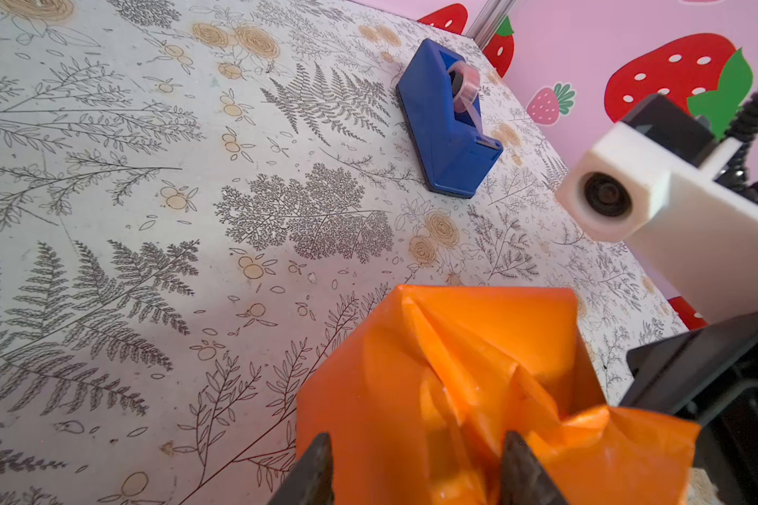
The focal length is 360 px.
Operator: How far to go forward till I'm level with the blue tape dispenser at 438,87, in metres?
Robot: 0.33 metres in the pointing direction.
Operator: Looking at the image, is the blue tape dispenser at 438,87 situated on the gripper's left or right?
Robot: Right, I think.
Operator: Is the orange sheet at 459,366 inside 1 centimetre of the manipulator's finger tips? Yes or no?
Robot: no
